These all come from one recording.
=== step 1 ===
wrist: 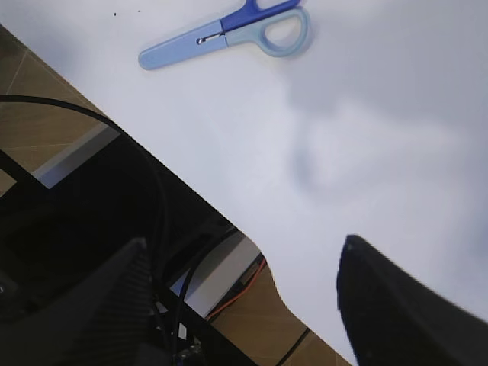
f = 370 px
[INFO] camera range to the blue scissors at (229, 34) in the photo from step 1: 249 millimeters
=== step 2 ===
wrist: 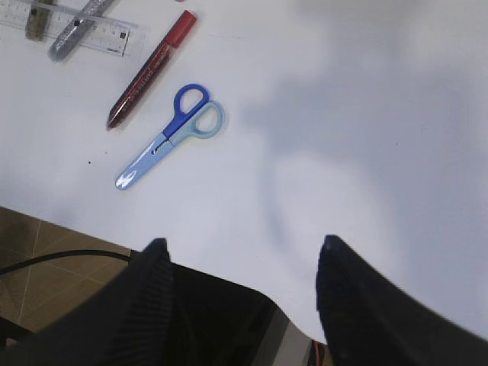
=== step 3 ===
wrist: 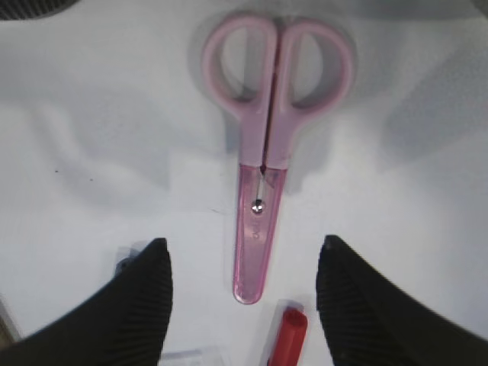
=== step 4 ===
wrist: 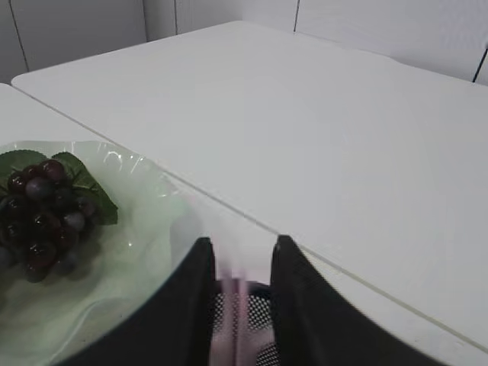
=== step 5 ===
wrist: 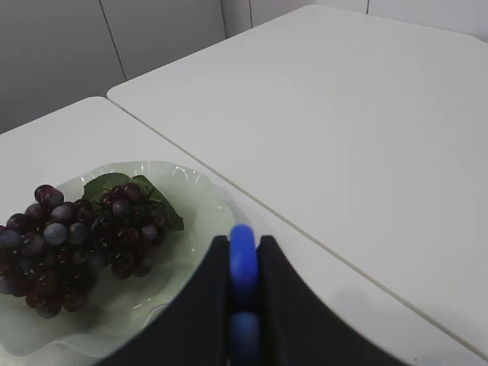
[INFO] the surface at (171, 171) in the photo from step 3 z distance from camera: 154 millimeters
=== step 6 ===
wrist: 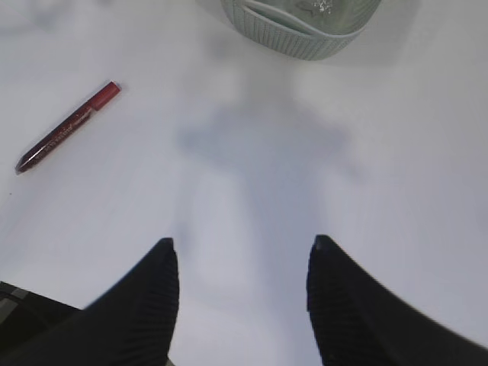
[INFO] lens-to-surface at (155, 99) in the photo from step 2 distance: 349 millimeters
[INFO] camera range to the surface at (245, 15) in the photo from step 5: 1197 millimeters
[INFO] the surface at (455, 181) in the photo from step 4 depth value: 423 millimeters
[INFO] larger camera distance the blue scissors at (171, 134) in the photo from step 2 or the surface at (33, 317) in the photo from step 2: The surface at (33, 317) in the photo from step 2
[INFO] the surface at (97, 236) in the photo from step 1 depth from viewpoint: 498 millimeters
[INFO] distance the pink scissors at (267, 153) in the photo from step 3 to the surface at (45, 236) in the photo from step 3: 110 millimeters
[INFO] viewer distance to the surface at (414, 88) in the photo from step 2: 298 millimeters
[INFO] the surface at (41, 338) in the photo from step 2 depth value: 69 millimeters
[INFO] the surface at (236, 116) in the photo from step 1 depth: 270 millimeters
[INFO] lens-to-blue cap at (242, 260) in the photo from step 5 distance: 97 millimeters
